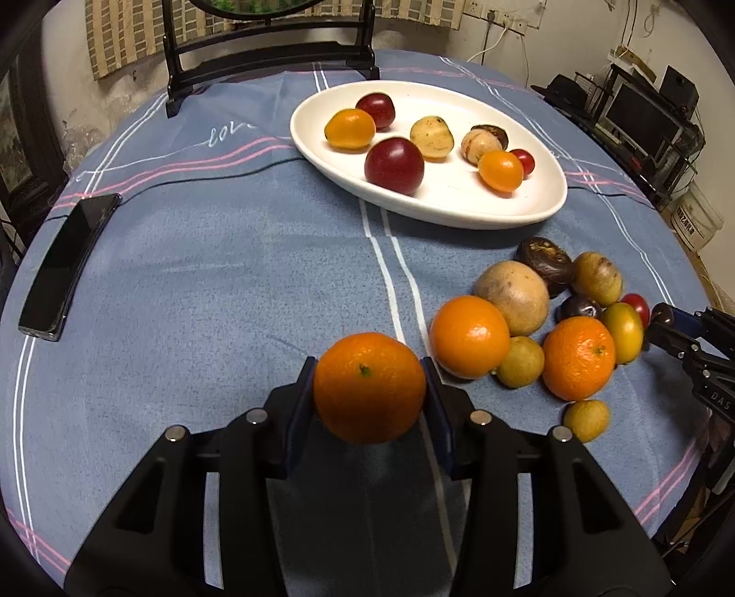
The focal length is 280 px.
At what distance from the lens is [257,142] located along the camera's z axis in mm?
213

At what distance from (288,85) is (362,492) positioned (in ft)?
1.554

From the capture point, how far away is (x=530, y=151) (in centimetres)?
24.1

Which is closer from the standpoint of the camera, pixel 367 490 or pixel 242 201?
pixel 367 490

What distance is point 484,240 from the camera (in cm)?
18.4

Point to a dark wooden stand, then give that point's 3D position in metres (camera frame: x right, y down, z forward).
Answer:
(271, 60), at (-0.164, -0.396, 0.343)

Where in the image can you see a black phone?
(65, 262)

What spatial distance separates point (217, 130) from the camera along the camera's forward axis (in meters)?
0.239

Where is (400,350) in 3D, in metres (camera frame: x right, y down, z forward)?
(0.012, 0.022, 0.102)

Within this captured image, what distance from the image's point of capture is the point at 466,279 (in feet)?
0.547

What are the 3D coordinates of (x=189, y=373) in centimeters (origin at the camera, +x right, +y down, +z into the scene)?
(-9.1, 4.2, 12.0)

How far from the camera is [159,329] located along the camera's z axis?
0.425 feet

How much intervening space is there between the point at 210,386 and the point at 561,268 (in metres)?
0.214

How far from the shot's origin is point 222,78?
35.7 cm

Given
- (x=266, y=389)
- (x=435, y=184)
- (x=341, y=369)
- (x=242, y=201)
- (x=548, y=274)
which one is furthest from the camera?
(x=435, y=184)

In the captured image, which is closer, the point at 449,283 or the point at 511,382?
the point at 511,382

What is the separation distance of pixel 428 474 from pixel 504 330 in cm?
7.4

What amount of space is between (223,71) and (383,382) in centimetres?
53.3

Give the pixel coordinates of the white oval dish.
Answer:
(460,202)

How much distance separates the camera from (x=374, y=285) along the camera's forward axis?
15.6 centimetres
